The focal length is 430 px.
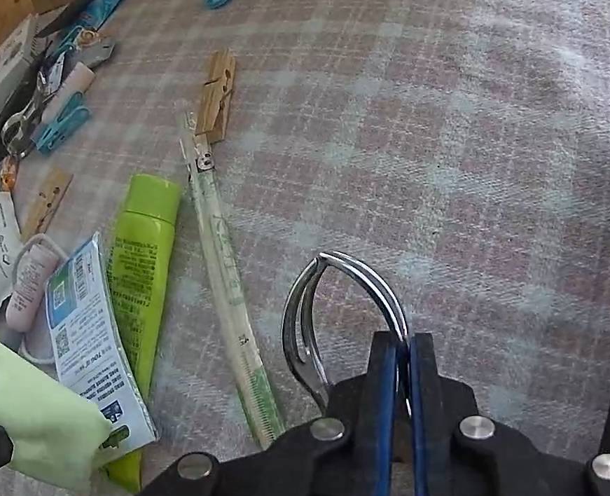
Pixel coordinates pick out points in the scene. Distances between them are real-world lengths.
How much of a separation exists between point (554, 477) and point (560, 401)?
81mm

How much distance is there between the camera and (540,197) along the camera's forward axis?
151mm

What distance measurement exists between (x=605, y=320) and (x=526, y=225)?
1.92 inches

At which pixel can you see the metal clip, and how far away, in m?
[330,310], 0.170 m

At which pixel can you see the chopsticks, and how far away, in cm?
(228, 283), 18.7 cm

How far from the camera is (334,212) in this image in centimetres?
18.3

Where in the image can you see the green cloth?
[29, 410]

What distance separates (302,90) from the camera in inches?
8.41

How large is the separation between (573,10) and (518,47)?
4.8cm

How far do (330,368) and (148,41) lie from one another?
0.276 metres

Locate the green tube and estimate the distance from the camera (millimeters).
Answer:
[142,261], 192 millimeters

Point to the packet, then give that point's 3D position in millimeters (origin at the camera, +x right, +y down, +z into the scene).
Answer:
(85, 326), at (-111, 38, 194)

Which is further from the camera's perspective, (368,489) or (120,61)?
(120,61)

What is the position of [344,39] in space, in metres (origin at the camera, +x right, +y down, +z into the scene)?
(0.018, -0.113, 0.216)

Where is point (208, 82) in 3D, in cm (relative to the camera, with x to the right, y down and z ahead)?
(-5.7, -9.0, 22.6)

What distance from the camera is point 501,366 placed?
0.139 meters

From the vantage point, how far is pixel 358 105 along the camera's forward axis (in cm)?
19.8

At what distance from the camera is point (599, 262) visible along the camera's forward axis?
0.443ft

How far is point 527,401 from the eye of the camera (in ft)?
0.430

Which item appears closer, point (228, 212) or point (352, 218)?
point (352, 218)

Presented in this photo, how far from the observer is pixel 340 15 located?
0.739 feet

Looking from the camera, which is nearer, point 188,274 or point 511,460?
point 511,460
